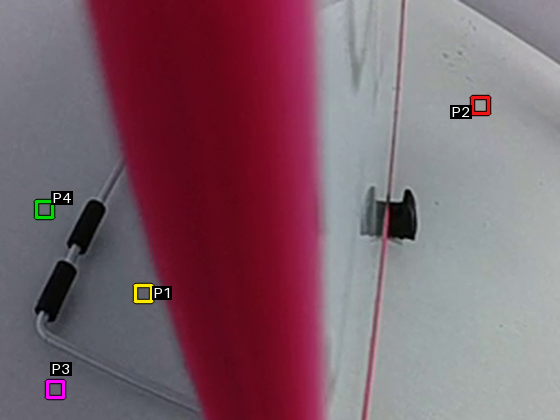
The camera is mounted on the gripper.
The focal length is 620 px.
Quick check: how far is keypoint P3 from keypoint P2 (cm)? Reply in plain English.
I get 41.9cm.

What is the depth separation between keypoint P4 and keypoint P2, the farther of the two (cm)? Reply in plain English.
Just about 21.8cm.

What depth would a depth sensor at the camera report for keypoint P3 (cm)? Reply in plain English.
Around 24.1cm.

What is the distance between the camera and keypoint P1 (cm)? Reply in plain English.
Estimated at 28.7cm.

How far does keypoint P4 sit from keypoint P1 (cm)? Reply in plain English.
6.8cm or so.

